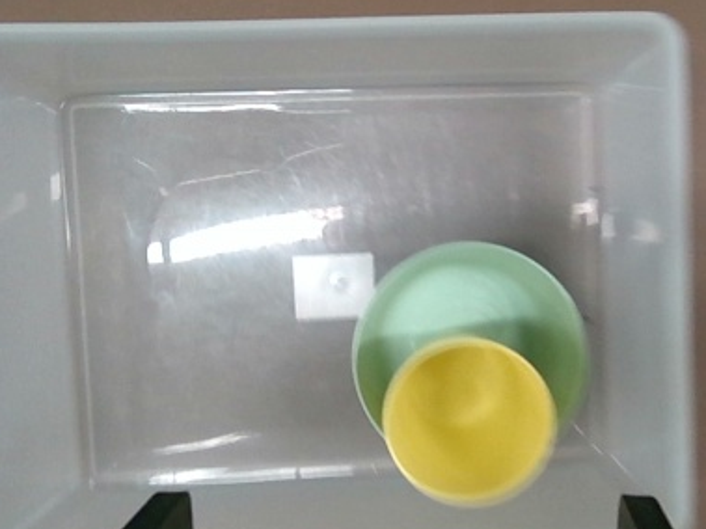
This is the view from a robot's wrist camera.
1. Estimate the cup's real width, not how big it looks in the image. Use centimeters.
8.1 cm wide.
